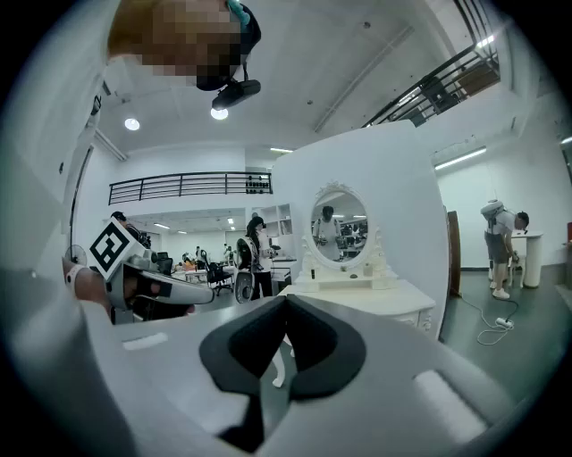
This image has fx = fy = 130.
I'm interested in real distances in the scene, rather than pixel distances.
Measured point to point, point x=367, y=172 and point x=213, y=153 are 195 in apart.
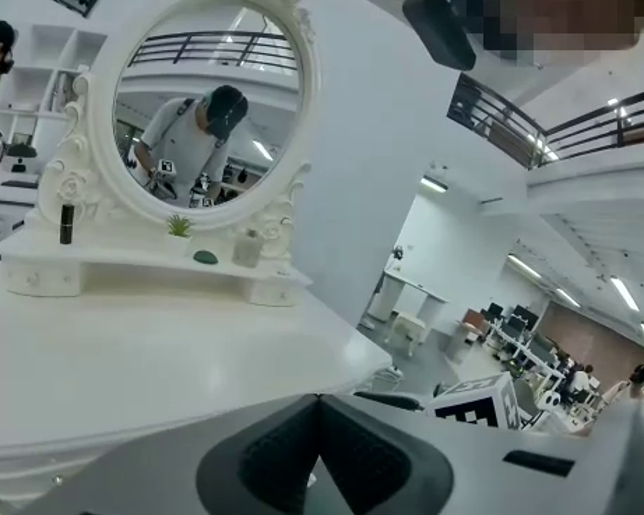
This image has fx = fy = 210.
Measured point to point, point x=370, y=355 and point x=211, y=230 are 20 in apart.
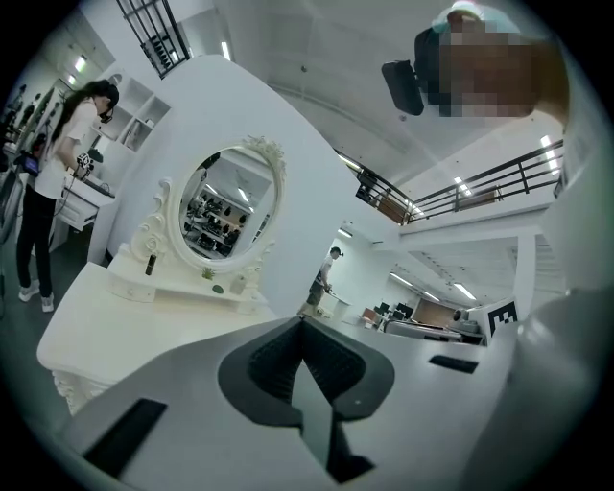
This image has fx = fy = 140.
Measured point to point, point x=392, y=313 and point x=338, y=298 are 135 in apart.
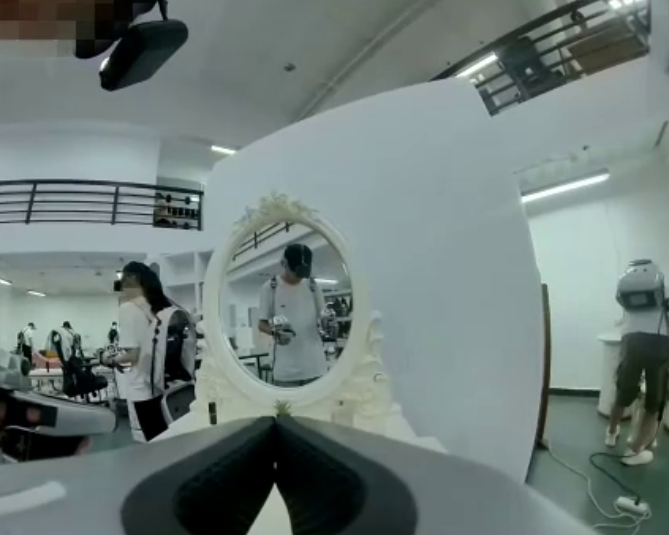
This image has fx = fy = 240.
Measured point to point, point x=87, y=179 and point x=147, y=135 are 60 in apart.
